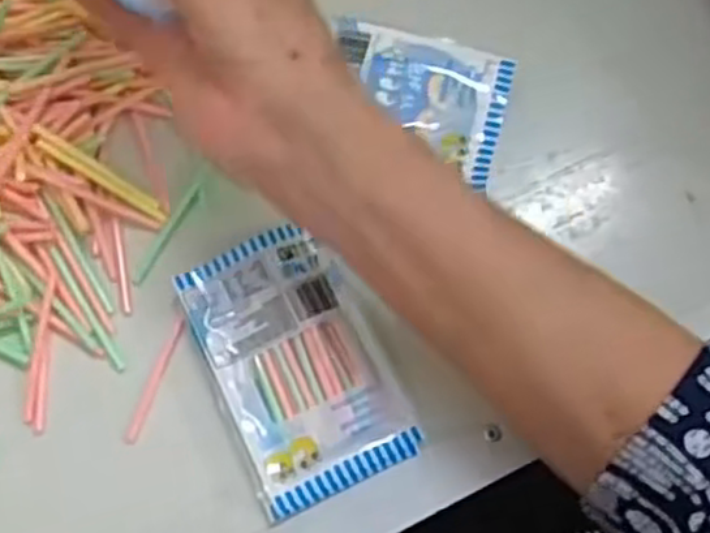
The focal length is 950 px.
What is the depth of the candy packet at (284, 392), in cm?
39.6
